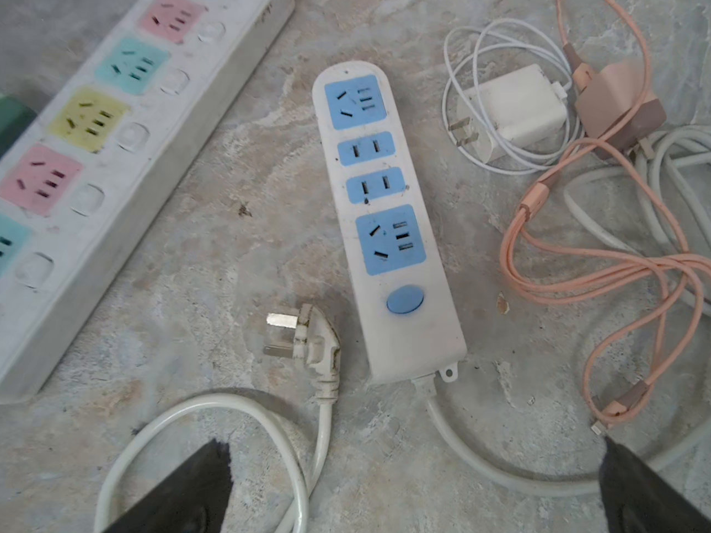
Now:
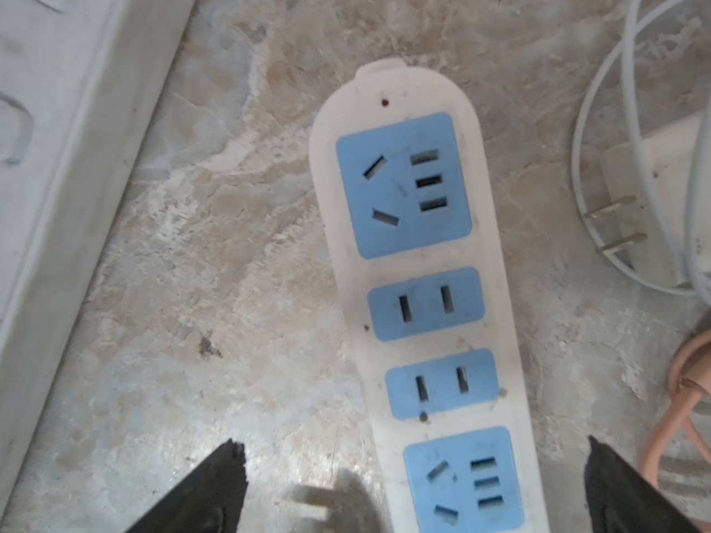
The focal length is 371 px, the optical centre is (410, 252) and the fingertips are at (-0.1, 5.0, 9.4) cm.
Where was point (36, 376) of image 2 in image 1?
[144, 214]
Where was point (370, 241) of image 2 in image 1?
[339, 123]
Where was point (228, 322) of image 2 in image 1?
[258, 197]
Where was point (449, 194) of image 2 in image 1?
[375, 103]
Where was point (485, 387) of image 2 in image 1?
[398, 185]
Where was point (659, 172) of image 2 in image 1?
[472, 97]
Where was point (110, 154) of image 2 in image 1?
[215, 104]
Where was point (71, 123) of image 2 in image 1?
[206, 80]
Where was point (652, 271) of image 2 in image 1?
[485, 152]
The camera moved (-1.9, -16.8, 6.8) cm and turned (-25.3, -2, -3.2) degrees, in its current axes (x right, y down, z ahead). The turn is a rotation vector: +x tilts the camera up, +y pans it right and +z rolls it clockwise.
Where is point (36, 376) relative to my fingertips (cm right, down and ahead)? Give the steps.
In image 1: (144, 214)
Lens distortion: small
Without the rotation = (144, 214) rotated by (25.3, 2, 3.2) degrees = (128, 13)
Parallax in y = 13 - 376 = -363 px
Pixels from centre = 13 - 252 = -239 px
Depth = (focal length × move down - pixels from centre × move ahead) / parallax = (371 × (-16.8) - (-239) × 6.8) / (-363) = (-6232.8 - (-1625.2)) / (-363) = -4607.6 / (-363) = 12.7 cm
Right of the camera ≈ -12.8 cm
Down from the camera ≈ 3.9 cm
From the fingertips = (right, down, depth) - fingertips = (-12.8, 3.9, 12.7) - (-0.1, 5.0, 9.4) = (-12.7, -1.1, 3.3) cm
Between the fingers? no
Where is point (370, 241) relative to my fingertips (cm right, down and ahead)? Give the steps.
In image 1: (339, 123)
Lens distortion: small
Without the rotation = (339, 123) rotated by (25.3, 2, 3.2) degrees = (347, -116)
Parallax in y = -116 - 241 = -357 px
Pixels from centre = -116 - 252 = -368 px
Depth = (focal length × move down - pixels from centre × move ahead) / parallax = (371 × (-16.8) - (-368) × 6.8) / (-357) = (-6232.8 - (-2502.4)) / (-357) = -3730.4 / (-357) = 10.4 cm
Right of the camera = (x - centre x) × depth / focal length = (370 - 410) × 10.4 / 371 = -1.1 cm
Down from the camera = (y - centre y) × depth / focal length = (241 - 252) × 10.4 / 371 = -0.3 cm
From the fingertips = (right, down, depth) - fingertips = (-1.1, -0.3, 10.4) - (-0.1, 5.0, 9.4) = (-1.0, -5.3, 1.0) cm
Between the fingers? no
